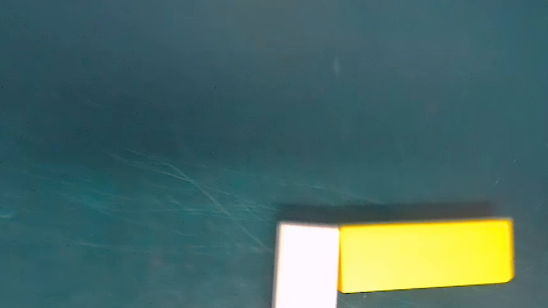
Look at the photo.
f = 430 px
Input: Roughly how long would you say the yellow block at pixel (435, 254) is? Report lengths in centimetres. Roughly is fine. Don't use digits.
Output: Nine centimetres.
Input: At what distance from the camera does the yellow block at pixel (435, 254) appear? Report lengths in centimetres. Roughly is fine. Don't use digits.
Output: Twenty-one centimetres.
